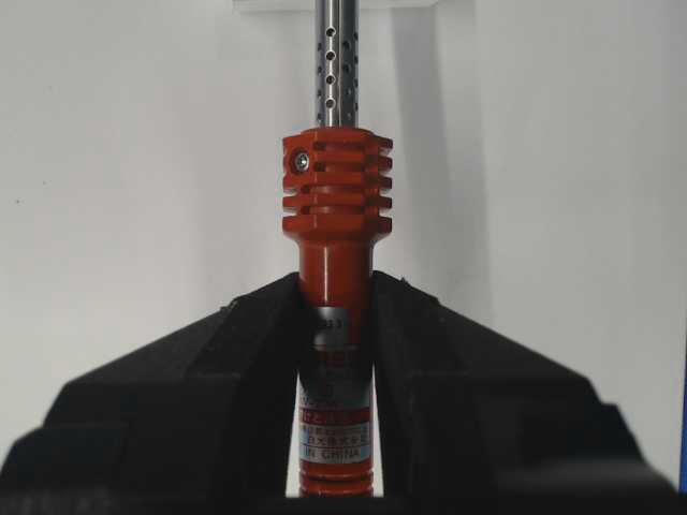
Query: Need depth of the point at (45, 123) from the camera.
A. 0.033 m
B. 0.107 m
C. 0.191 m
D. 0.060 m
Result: C. 0.191 m
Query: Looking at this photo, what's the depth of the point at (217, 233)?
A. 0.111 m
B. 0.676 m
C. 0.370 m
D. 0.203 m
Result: D. 0.203 m
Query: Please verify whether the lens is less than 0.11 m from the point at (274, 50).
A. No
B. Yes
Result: A. No
